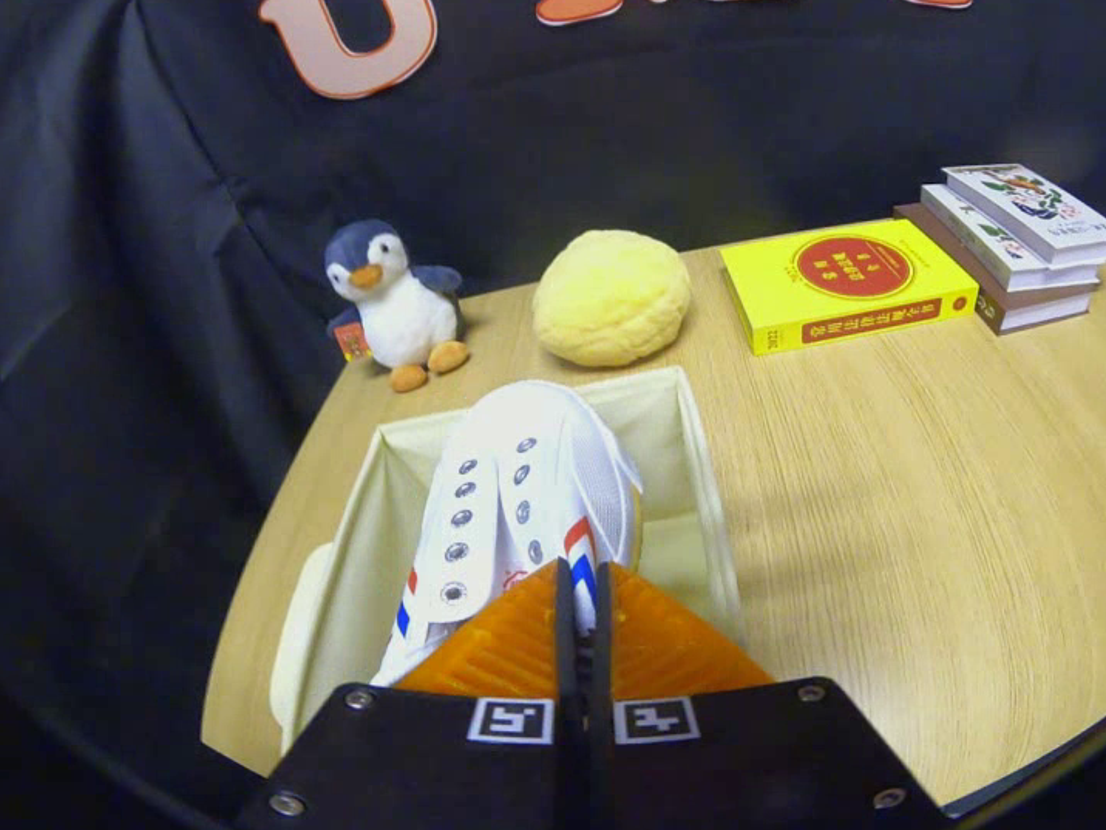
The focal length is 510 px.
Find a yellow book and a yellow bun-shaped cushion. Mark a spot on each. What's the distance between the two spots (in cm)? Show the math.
Yellow book: pixel (844, 280), depth ≈ 48.7 cm
Yellow bun-shaped cushion: pixel (610, 297), depth ≈ 47.4 cm
Offset across the image ≈ 25.4 cm
Depth offset = 48.7 - 47.4 = 1.3 cm
Straight-line distance = √(offset across the image² + depth offset²) = √(25.4² + 1.3²) = 25.4 cm
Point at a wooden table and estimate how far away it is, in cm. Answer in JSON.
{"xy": [967, 523], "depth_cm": 27.4}
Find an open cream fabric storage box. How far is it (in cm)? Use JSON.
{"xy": [712, 507], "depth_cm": 18.7}
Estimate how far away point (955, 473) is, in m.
0.312
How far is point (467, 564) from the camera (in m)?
0.139
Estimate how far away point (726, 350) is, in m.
0.510
